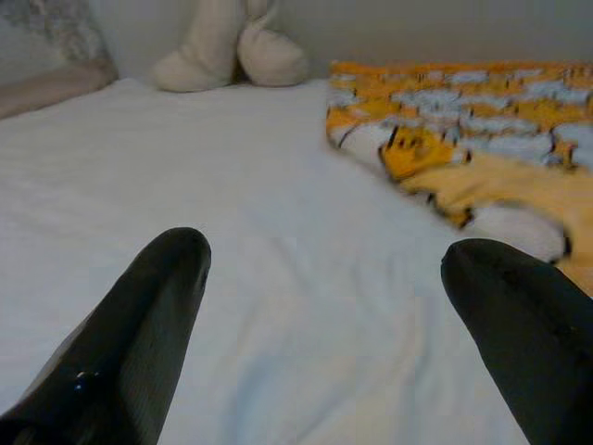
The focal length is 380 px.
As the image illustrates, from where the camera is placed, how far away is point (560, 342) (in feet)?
0.205

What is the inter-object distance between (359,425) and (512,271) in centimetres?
19.3

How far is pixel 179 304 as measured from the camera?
82mm

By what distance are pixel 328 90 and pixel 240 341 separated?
0.833 meters

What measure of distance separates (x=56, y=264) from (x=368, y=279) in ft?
1.038

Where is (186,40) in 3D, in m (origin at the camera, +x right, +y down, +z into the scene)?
(-0.318, -0.523, 1.086)

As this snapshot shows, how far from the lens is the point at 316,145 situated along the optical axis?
0.654 metres

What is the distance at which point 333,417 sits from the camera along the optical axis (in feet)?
0.773

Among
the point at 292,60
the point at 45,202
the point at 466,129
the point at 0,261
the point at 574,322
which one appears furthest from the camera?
the point at 292,60

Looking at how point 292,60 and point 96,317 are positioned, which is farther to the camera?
point 292,60

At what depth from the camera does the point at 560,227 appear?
33.9 centimetres

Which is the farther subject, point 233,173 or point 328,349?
point 233,173

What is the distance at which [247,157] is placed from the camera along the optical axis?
24.47 inches

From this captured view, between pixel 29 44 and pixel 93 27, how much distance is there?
0.262m

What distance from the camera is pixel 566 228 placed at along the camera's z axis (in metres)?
0.335

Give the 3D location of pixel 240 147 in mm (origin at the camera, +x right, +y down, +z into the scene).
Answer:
(-98, -127, 663)

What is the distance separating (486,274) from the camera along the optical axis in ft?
0.271

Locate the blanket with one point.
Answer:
(462, 139)
